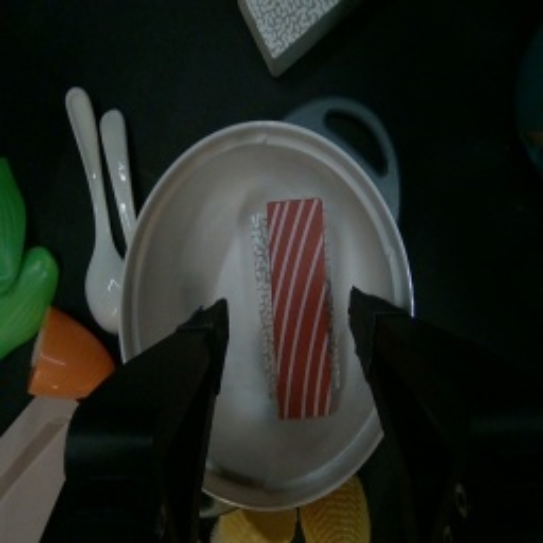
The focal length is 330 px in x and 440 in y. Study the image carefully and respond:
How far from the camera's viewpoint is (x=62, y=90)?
18.9 cm

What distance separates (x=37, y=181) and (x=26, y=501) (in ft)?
0.477

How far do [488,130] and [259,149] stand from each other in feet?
0.408

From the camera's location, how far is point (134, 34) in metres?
0.184

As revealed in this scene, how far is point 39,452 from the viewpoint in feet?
0.645

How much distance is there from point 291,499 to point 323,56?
0.163m

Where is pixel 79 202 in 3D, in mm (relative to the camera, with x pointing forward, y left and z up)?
(191, 111, 30)

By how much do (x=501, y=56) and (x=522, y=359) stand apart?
0.119m

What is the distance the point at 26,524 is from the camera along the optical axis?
0.202m

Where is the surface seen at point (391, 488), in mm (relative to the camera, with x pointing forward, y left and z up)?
(183, -67, -90)

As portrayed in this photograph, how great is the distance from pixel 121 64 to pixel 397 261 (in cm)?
16.7

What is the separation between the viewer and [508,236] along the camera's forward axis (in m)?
0.172

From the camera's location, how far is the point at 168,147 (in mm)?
185

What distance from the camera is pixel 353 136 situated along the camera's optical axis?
173mm

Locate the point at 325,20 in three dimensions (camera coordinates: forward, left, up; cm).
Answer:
(16.3, -2.7, 9.3)

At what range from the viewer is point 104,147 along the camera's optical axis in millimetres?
182

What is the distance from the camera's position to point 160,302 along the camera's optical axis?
15.3cm

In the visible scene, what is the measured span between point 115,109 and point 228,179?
8.9 cm
